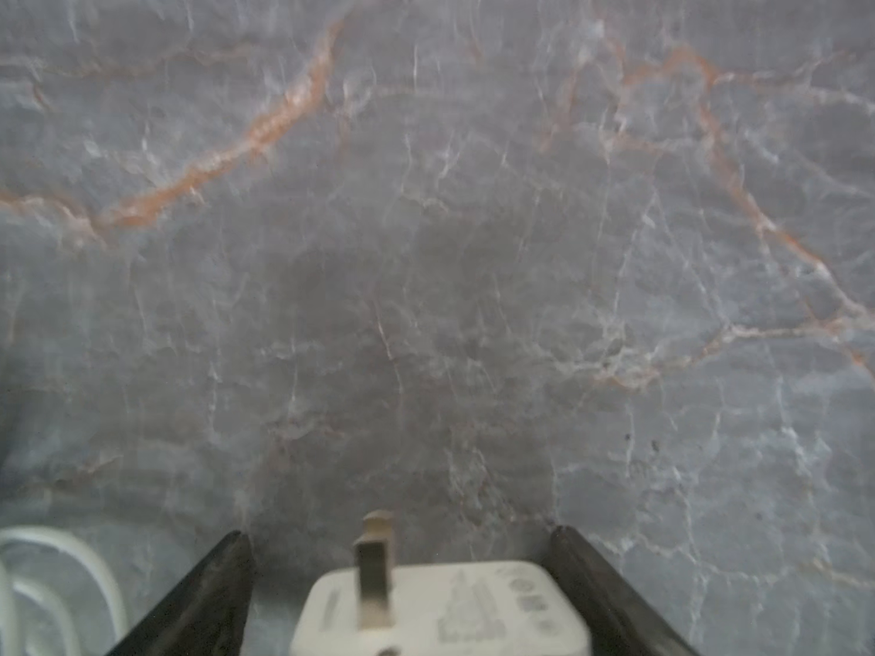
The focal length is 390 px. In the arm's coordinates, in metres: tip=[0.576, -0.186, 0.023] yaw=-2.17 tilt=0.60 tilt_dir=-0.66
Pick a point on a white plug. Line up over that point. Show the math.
White plug: at (440, 628)
Going straight down, the gripper lands at: (400, 558)
Offset right in the picture ~ 0.006 m
Offset up in the picture ~ -0.003 m
Picture right, in the arm's axes = (cos(yaw), sin(yaw)) = (cos(-2.17), sin(-2.17)) = (-0.564, -0.826)
Picture up, in the arm's axes = (-sin(yaw), cos(yaw)) = (0.826, -0.564)
Move = offset right * picture right + offset up * picture up = 0.006 * (-0.564, -0.826) + (-0.003) * (0.826, -0.564) = (-0.006, -0.003) m
New position = tip + move = (0.576, -0.186) + (-0.006, -0.003) = (0.570, -0.189) m
Length of the move = sqrt((-0.006)**2 + (-0.003)**2) = 0.007 m
Lined up already (within 0.02 m)? 0.007 < 0.02, so yes
